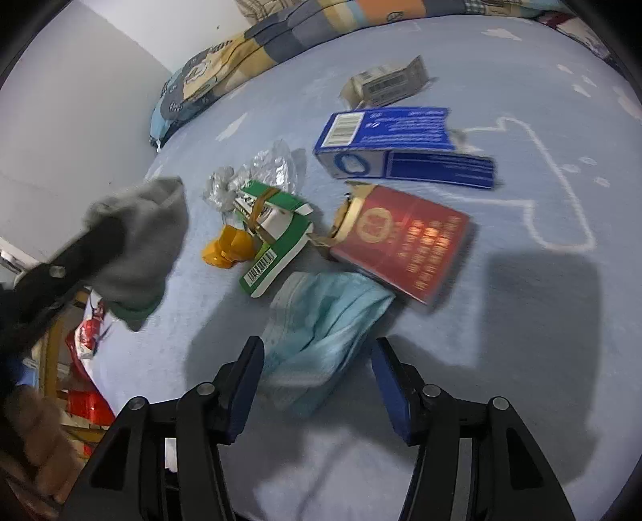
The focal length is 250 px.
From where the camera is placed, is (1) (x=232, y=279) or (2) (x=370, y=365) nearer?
(2) (x=370, y=365)

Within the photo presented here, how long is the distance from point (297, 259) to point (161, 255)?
0.094 m

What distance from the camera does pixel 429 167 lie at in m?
0.130

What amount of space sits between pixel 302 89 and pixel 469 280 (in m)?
0.377

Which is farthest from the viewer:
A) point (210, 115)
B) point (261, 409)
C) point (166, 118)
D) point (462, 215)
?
point (166, 118)

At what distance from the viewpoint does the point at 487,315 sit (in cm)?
10.1

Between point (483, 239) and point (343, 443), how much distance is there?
0.446 ft

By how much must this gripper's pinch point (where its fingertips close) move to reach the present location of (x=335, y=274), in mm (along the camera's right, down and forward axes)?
(9, -37, 5)

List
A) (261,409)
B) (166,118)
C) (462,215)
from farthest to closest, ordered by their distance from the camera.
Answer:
(166,118)
(261,409)
(462,215)

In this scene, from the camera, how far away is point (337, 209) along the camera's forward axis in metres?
0.172

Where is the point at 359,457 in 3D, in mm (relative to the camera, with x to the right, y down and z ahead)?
(23, 95, 103)

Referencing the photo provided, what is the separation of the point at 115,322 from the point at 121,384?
131mm

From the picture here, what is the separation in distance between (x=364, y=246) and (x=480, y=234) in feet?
0.227

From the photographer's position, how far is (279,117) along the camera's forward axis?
0.967ft

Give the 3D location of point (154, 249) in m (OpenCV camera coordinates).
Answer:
(-0.077, -0.013, 0.098)

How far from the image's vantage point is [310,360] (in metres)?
0.108

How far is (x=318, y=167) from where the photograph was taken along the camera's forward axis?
201mm

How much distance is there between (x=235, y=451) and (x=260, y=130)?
0.375m

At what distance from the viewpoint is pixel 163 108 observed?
612 millimetres

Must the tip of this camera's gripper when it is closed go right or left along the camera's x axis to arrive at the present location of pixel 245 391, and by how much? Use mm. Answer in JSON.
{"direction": "left", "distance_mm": 27}

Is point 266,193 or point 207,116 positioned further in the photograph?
point 207,116

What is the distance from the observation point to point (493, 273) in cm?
10.6

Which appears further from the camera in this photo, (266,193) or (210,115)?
(210,115)

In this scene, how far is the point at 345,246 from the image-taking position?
0.452ft

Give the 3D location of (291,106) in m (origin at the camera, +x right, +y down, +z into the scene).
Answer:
(-0.036, -0.245, 0.294)

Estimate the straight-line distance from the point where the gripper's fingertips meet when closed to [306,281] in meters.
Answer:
0.035

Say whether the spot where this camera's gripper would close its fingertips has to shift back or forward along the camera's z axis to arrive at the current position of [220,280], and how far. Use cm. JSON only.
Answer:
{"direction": "forward", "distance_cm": 7.4}
